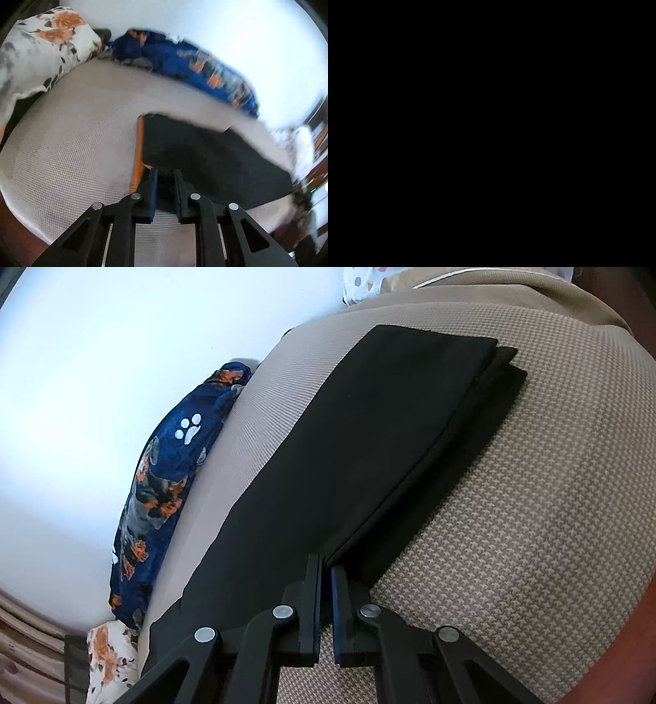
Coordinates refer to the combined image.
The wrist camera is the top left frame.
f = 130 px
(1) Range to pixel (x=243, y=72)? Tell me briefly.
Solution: Looking through the camera, pixel (x=243, y=72) is about 57.5 cm away.
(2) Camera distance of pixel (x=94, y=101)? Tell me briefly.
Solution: Pixel (x=94, y=101) appears at a camera distance of 24.3 cm.
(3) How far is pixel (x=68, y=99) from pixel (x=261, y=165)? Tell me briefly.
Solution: The actual distance between pixel (x=68, y=99) and pixel (x=261, y=165) is close to 59.2 cm.
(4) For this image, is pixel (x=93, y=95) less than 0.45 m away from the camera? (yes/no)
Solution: Yes
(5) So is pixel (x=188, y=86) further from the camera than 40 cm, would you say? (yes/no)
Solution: Yes
